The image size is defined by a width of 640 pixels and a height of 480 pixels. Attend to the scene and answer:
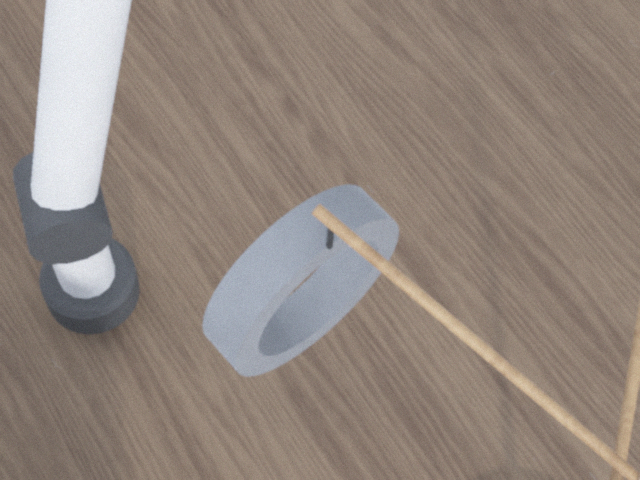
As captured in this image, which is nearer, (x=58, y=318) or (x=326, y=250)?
(x=326, y=250)

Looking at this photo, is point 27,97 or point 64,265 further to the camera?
point 27,97

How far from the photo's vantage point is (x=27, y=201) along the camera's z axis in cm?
65.7

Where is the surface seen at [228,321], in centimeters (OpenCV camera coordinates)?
(-4.1, 3.6, 47.6)

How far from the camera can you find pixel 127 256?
77.1cm

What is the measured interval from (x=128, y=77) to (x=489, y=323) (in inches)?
14.14

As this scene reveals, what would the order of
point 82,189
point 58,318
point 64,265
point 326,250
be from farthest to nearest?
point 58,318, point 64,265, point 82,189, point 326,250

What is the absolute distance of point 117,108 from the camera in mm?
872

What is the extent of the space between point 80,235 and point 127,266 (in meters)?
0.109

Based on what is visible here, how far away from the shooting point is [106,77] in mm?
553

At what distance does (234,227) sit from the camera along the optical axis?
0.824 m

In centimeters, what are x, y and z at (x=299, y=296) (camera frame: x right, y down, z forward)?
(-1.1, 2.9, 55.0)

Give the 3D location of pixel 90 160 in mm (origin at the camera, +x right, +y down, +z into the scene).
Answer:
(-131, -45, 611)

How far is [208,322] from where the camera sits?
1.601 feet

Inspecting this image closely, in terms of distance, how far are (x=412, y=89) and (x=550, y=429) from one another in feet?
1.002

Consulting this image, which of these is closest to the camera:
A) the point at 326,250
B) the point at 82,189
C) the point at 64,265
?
the point at 326,250

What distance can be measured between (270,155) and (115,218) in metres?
0.133

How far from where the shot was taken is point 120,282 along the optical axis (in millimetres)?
760

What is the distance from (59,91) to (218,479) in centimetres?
30.6

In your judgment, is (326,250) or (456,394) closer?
(326,250)

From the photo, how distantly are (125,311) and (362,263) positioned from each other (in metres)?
0.288

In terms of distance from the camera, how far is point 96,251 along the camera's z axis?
683 mm

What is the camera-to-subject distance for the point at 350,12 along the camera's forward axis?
92.8 centimetres
